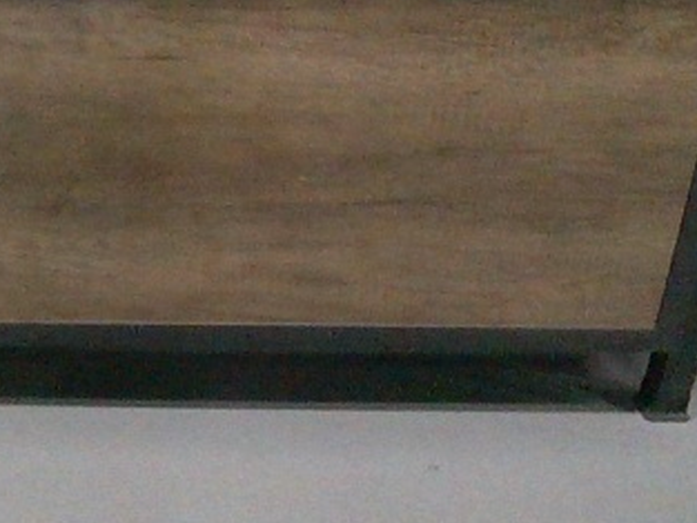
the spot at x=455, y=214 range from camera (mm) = 923
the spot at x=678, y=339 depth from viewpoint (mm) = 1020
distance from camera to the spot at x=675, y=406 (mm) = 1060
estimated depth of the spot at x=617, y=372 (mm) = 1144
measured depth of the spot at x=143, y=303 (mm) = 936
